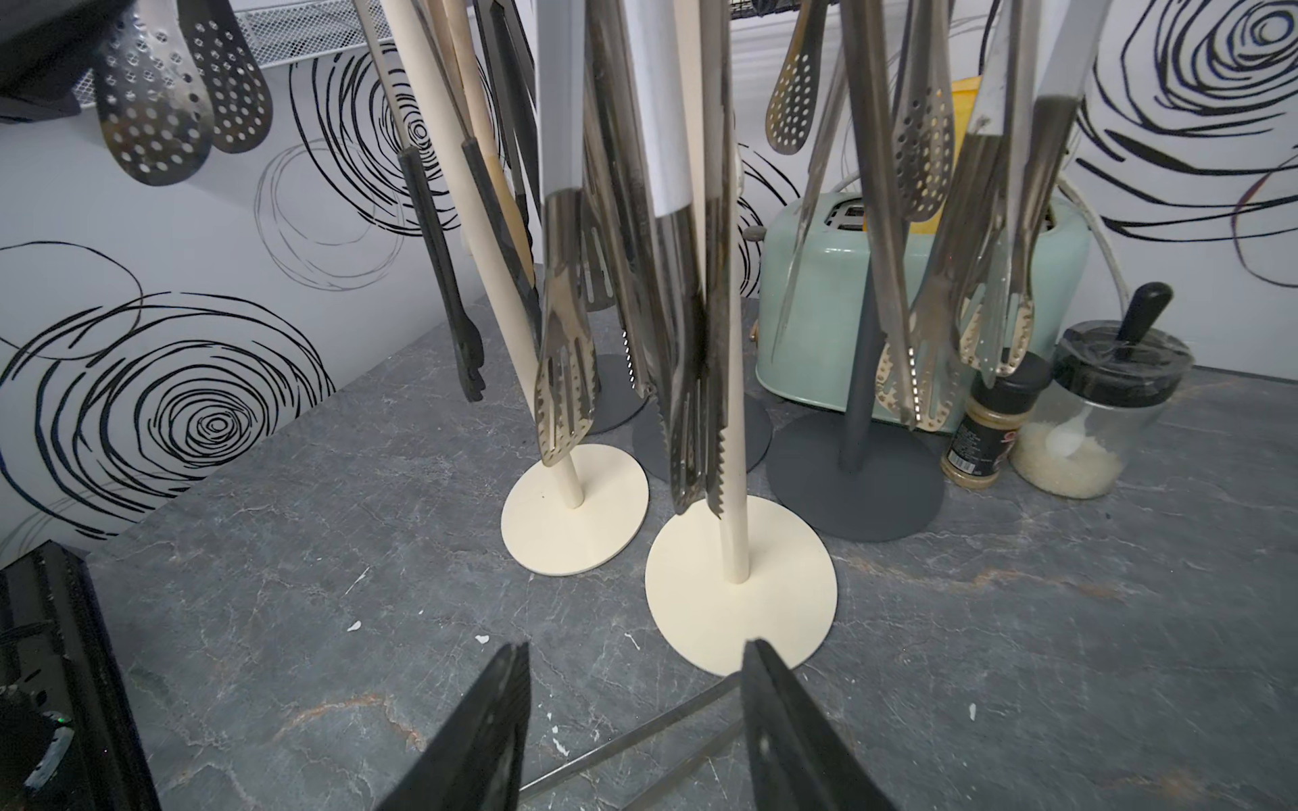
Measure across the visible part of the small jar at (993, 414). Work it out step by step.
Physical size: about 10.7 cm
Edges: (956, 483), (1027, 353)
Apparent size = sqrt((1027 - 956)^2 + (483 - 353)^2) = 148 px
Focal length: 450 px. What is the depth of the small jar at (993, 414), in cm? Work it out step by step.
Distance = focal length * physical size / apparent size = 450 * 10.7 / 148 = 32.5 cm
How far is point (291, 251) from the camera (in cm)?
63.9
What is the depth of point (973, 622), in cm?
29.5
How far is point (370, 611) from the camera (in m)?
0.38
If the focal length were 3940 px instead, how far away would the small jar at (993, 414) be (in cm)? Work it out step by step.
Distance = focal length * physical size / apparent size = 3940 * 10.7 / 148 = 284.9 cm
